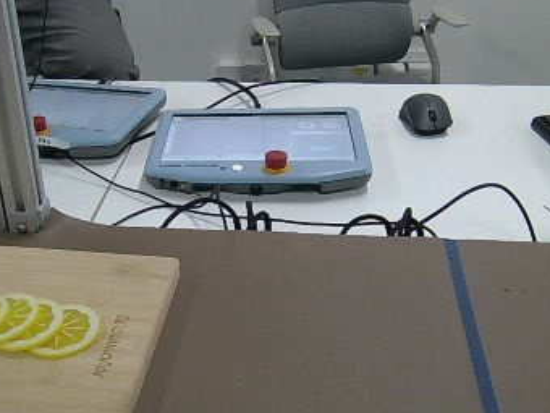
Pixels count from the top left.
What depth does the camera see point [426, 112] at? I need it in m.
Approx. 1.17 meters.
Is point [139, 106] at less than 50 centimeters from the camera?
No.
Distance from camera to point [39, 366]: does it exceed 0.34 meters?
Yes.
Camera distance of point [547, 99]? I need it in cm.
Approx. 128 centimeters.
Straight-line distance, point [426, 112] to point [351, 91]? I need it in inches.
Approx. 7 inches.
